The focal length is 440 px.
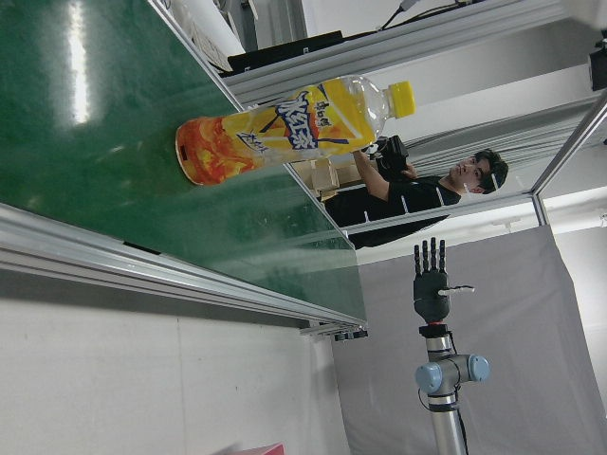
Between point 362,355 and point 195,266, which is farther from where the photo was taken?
point 362,355

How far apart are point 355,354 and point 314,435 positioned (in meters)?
0.49

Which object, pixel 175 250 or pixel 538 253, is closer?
pixel 175 250

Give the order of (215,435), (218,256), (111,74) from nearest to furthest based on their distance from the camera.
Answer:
(111,74) < (218,256) < (215,435)

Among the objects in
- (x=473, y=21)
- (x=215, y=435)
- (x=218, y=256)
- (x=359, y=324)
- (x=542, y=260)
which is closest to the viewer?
(x=218, y=256)

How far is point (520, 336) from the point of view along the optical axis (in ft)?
5.35

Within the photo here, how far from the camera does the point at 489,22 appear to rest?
2.377ft

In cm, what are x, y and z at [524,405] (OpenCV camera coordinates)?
(79.2, 64.4, 157.7)

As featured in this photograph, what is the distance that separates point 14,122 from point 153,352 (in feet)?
1.59

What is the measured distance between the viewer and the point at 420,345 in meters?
1.72

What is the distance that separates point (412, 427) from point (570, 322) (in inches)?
27.63

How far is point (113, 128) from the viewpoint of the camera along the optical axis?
0.32 m

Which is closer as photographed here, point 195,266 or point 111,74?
point 111,74

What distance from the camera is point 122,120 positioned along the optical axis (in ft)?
1.10

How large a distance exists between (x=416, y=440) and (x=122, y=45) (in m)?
1.70

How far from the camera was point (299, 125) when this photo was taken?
0.38m

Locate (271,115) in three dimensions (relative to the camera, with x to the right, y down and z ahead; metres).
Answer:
(-0.030, -0.100, 0.389)

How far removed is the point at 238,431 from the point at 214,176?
0.64m

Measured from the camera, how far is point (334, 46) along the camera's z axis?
0.75 m

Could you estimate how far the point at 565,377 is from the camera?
5.113 ft

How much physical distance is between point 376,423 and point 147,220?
1.62 m

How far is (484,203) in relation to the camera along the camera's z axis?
1755 millimetres

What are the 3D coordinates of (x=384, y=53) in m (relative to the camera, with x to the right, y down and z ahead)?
(0.135, -0.296, 0.745)
